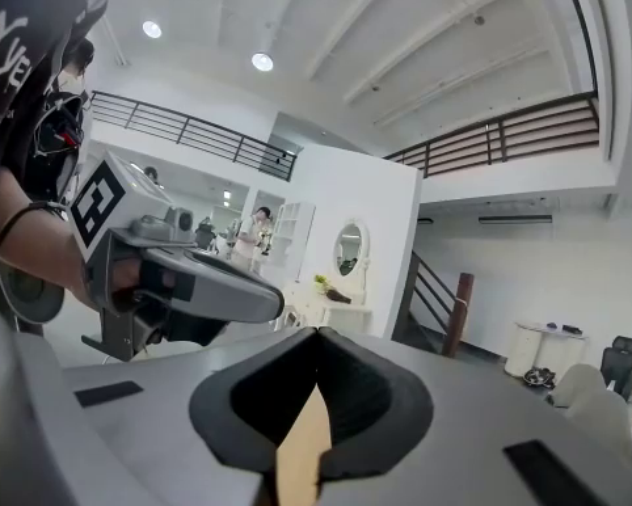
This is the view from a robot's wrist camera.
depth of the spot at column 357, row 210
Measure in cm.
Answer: It's roughly 217.2 cm from the lens.
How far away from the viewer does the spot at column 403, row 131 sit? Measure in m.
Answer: The spot at column 403, row 131 sits about 6.136 m away.
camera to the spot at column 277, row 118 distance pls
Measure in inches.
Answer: About 206.0 in from the camera.
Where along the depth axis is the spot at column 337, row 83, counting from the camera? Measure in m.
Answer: The depth is 4.834 m.
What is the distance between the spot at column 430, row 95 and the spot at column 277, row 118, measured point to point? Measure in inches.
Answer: My estimate is 181.0 in.
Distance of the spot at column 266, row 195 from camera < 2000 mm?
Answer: No.
